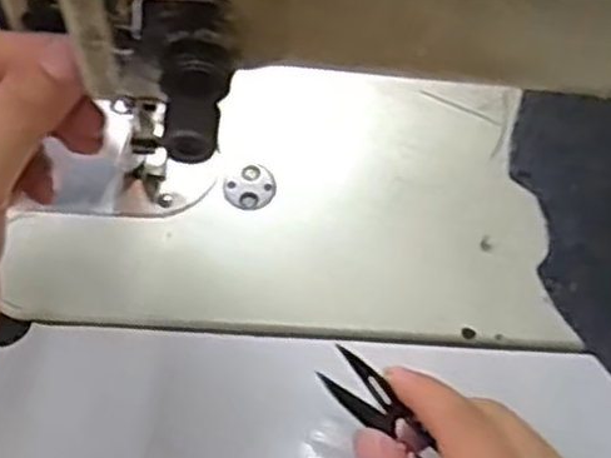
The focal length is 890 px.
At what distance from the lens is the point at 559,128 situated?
17.24 inches

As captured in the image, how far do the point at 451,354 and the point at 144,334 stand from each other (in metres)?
0.133

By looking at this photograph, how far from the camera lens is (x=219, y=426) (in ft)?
1.181

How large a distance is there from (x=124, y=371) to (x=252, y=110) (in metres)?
0.141

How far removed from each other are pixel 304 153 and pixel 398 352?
10.9cm

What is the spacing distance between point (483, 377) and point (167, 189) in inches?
6.55

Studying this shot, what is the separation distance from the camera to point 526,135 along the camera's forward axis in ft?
1.432

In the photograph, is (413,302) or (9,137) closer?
(9,137)

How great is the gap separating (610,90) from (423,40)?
67 millimetres

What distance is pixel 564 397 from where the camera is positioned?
37.9 centimetres

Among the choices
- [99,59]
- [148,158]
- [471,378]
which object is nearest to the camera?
[99,59]

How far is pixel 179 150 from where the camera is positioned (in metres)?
0.281

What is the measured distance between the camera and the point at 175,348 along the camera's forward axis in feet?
1.229

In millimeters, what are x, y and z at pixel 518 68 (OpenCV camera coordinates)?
(70, -53, 299)

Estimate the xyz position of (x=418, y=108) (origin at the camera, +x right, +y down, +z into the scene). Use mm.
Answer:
(56, -60, 443)

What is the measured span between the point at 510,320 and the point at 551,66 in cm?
13.6

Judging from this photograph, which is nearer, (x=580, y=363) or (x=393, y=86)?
(x=580, y=363)

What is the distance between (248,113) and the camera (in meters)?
0.432

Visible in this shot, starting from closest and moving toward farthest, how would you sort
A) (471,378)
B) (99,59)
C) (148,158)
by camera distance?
(99,59) < (471,378) < (148,158)

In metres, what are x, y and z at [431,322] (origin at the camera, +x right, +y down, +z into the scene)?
(0.055, 0.041, 0.395)

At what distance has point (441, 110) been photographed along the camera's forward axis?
0.443 m

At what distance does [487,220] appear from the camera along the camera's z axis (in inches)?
16.41

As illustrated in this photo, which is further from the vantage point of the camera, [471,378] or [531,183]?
[531,183]
